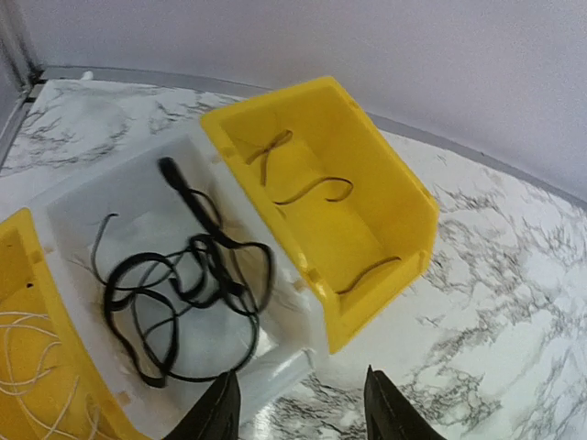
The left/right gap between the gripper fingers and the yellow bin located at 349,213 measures 4 centimeters right.
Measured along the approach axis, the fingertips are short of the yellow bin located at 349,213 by 20 centimeters.
